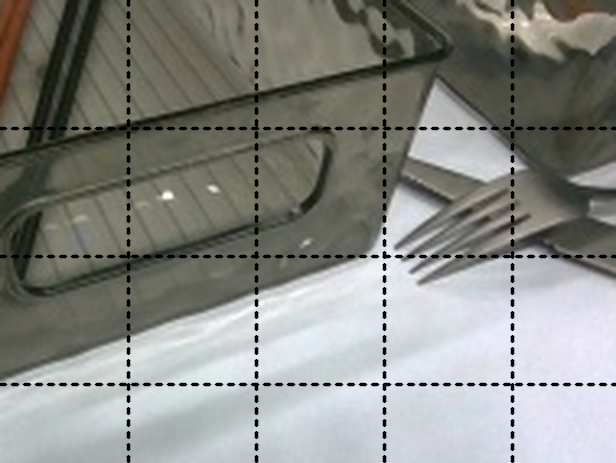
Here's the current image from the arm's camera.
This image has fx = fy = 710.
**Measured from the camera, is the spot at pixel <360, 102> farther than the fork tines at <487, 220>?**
no

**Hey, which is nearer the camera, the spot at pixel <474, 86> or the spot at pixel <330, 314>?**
the spot at pixel <330, 314>

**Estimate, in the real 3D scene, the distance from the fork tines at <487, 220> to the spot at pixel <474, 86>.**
7.9 centimetres

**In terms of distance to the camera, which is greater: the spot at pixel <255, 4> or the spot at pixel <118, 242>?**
the spot at pixel <255, 4>

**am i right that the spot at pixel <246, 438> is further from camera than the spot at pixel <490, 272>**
no

